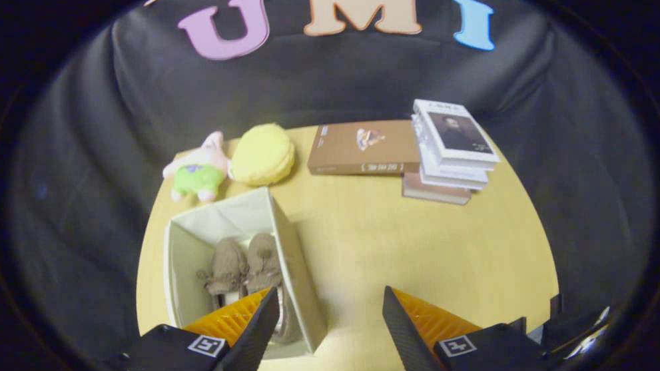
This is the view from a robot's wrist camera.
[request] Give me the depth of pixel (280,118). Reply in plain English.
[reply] From the lens, pixel (280,118) is about 0.788 meters away.
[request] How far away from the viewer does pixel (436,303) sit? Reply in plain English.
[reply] The distance from the camera to pixel (436,303) comes out to 0.308 meters.
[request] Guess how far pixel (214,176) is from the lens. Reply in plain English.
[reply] Along the camera's viewing axis, pixel (214,176) is 0.504 meters out.
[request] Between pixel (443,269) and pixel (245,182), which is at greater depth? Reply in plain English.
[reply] Between pixel (245,182) and pixel (443,269), the one that lies farther from the camera is pixel (245,182).
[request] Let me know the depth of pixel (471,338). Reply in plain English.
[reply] In this image, the depth of pixel (471,338) is roughly 0.054 meters.
